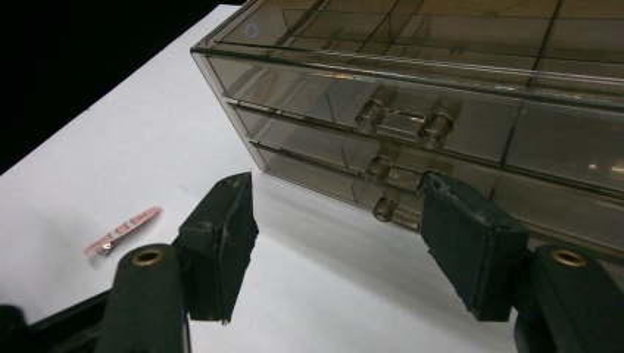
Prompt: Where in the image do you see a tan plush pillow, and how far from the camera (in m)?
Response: not in view

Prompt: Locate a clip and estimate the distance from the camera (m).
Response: column 121, row 228, 0.234 m

